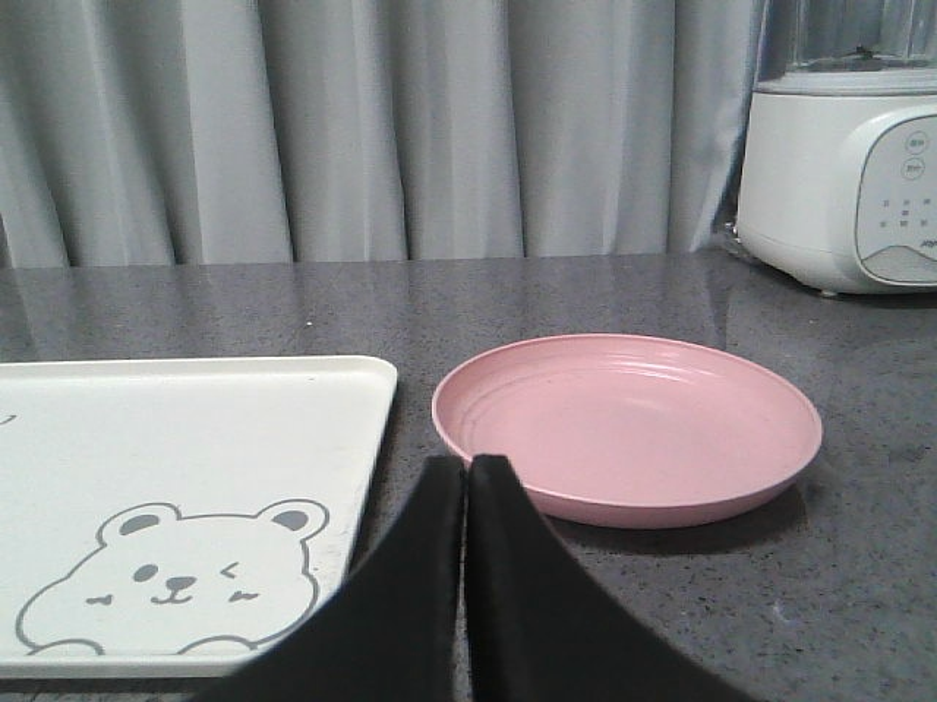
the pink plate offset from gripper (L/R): 10 cm to the right
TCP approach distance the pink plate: 25 cm
